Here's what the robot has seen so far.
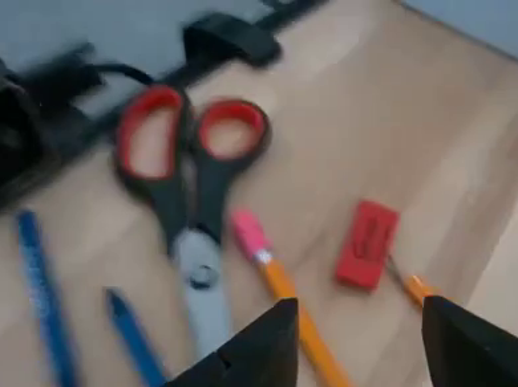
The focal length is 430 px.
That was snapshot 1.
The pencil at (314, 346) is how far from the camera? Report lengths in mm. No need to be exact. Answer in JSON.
{"value_mm": 166}
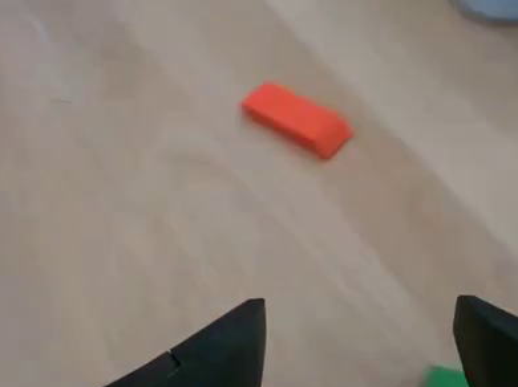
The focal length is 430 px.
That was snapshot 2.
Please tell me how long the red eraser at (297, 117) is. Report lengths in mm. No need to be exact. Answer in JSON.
{"value_mm": 48}
